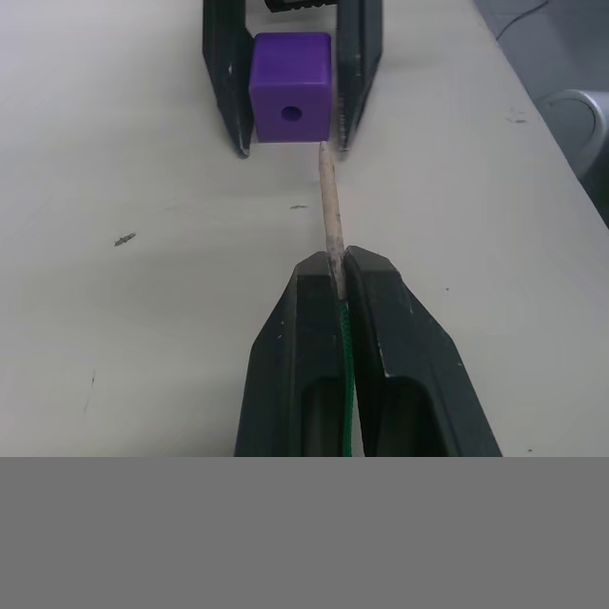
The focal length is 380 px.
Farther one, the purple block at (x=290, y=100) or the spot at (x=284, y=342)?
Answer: the purple block at (x=290, y=100)
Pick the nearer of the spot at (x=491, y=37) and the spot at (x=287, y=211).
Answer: the spot at (x=287, y=211)
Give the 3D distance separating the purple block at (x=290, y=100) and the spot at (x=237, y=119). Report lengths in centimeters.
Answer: approximately 2 cm
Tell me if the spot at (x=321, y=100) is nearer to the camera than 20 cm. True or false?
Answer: true
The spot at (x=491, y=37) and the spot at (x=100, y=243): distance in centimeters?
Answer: approximately 19 cm
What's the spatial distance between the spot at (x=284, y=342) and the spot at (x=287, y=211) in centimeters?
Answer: approximately 7 cm
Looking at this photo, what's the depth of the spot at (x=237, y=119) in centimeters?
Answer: approximately 13 cm
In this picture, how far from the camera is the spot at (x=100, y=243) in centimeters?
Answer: approximately 13 cm
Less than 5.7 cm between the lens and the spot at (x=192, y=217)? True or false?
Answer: false
